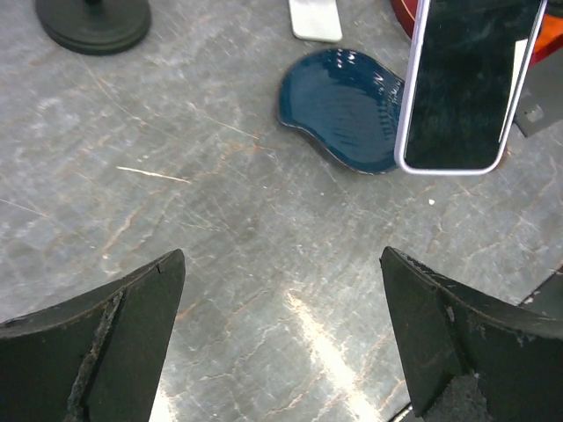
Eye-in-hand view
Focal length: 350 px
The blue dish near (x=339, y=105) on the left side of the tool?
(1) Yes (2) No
(2) No
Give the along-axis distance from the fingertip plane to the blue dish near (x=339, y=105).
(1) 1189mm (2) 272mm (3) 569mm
(2) 272mm
